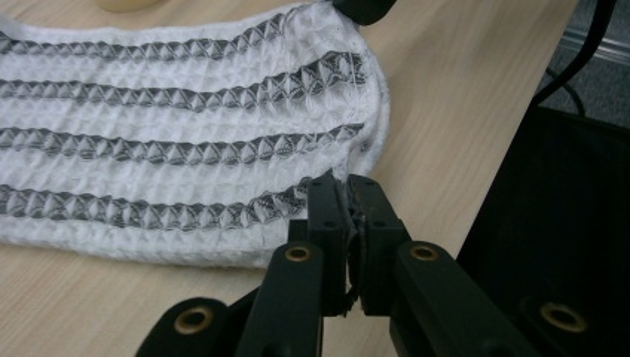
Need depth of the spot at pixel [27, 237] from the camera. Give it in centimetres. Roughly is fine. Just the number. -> 15
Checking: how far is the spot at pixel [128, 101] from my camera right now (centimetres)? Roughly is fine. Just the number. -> 18
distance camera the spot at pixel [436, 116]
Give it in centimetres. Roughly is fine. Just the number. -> 16
